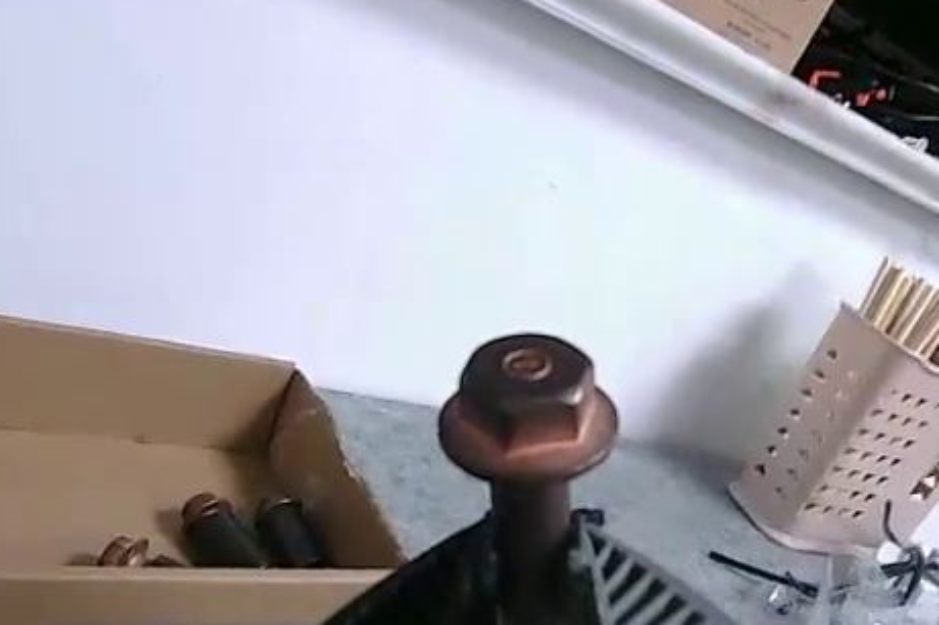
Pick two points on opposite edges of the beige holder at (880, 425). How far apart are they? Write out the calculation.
Real span ≈ 15.2 cm
Edge pixels: (807, 548), (926, 359)
Span in pixels = √((926 - 807)² + (548 - 359)²) = 223 px
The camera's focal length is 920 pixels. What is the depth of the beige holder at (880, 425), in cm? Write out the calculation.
Depth = focal length × real span / span in pixels = 920 × 15.2 / 223 = 62.7 cm
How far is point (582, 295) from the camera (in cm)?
57.8
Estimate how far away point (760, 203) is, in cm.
60.2
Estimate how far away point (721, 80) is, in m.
0.524
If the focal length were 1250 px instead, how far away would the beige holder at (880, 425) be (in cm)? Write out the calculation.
Depth = focal length × real span / span in pixels = 1250 × 15.2 / 223 = 85.2 cm
